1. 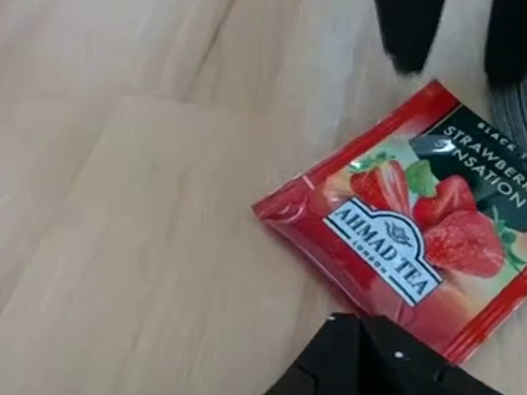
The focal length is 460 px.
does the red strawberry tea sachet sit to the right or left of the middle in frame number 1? right
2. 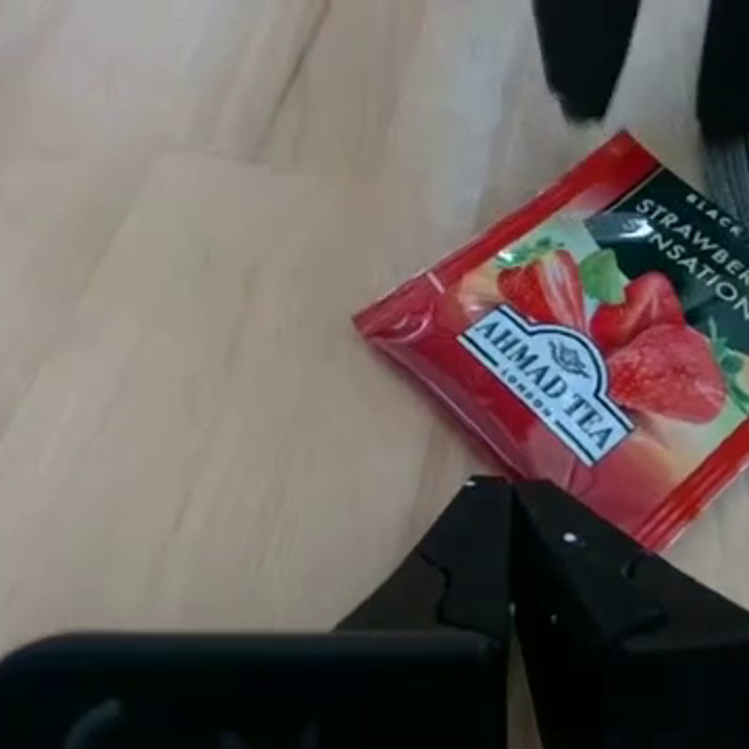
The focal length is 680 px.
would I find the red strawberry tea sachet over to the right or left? right
